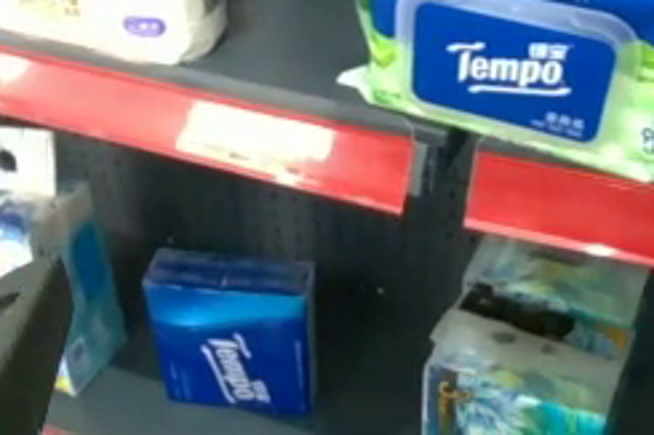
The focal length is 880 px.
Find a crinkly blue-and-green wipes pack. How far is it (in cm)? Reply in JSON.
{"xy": [545, 36], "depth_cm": 39.3}
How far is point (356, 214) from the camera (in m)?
0.934
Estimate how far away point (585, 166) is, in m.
0.435
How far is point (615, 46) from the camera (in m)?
0.384
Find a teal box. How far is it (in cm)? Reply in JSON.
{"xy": [521, 388], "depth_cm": 61.2}
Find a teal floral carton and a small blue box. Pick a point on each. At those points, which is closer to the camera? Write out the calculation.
Teal floral carton: at (588, 289), depth ≈ 67.6 cm
Small blue box: at (230, 302), depth ≈ 77.7 cm
Depths: 67.6 < 77.7
Answer: teal floral carton
